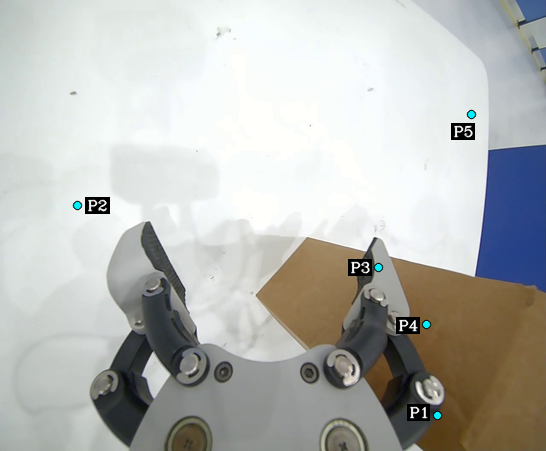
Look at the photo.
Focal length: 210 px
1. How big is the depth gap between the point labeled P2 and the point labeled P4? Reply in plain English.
It's 2.5 cm deeper.
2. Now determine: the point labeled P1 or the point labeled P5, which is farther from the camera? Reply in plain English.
It's the point labeled P5.
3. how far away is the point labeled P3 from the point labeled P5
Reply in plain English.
It comes to 50.4 cm.
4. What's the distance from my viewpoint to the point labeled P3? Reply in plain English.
The camera is 9.6 cm from the point labeled P3.
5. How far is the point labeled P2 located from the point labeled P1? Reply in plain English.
roughly 20.6 cm
